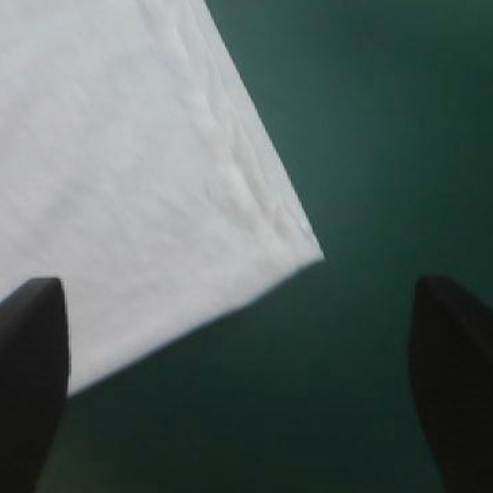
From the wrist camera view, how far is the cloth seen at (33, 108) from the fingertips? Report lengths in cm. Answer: 19.3 cm
